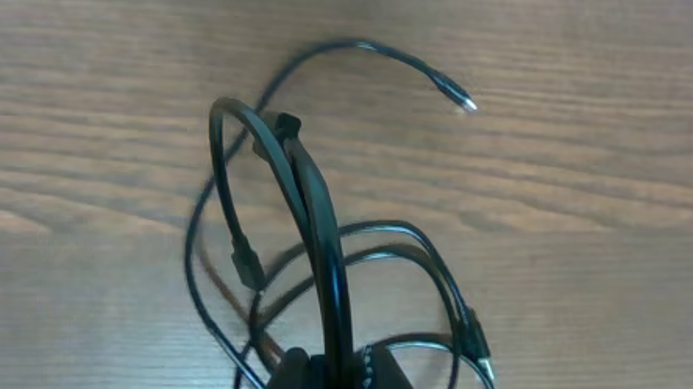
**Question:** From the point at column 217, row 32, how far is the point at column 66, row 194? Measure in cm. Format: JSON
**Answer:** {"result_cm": 13.2}

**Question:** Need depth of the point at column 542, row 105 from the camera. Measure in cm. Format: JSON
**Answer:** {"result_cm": 33.5}

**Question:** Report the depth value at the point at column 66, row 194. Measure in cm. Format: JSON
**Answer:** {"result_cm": 29.0}

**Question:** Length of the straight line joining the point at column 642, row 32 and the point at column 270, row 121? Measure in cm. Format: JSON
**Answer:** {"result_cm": 26.4}

